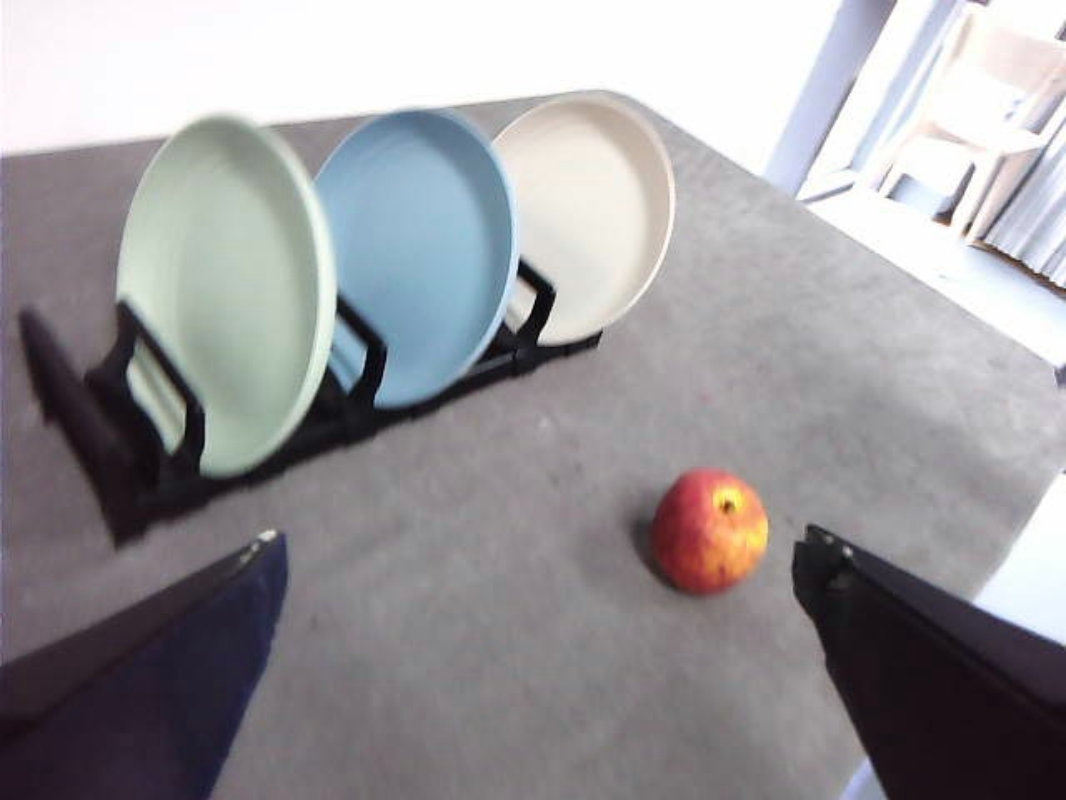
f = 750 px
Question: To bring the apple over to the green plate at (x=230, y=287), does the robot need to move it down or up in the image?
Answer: up

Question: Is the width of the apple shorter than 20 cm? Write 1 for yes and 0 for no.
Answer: 1

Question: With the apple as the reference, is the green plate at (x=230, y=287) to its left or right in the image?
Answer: left

